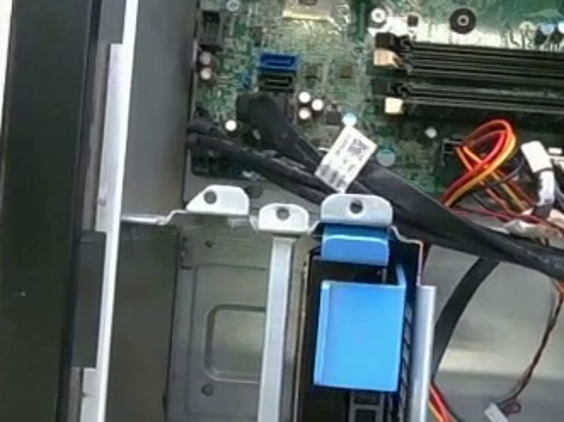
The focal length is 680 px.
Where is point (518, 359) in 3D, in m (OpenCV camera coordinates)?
(0.113, 0.071, 0.314)

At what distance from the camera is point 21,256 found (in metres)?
0.157

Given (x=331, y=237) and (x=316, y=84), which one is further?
(x=316, y=84)

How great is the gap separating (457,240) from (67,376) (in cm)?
14.3

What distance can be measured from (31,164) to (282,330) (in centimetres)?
7.1

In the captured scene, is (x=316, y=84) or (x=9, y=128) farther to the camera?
(x=316, y=84)

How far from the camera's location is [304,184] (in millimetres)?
248

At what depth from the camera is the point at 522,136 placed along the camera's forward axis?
11.61 inches

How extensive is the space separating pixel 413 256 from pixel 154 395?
0.535ft

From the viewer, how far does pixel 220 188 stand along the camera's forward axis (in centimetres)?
16.9

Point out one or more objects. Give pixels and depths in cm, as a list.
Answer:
- cage walls (224,363): 32.6 cm

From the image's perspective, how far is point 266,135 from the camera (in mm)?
259

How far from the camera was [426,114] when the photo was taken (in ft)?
0.954

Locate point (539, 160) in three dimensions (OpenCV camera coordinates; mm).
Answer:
(94, -18, 240)

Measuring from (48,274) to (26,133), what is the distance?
3.2 cm

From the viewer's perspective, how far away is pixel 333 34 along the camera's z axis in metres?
0.309

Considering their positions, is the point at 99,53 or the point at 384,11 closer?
the point at 99,53

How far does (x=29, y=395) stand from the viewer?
0.512ft
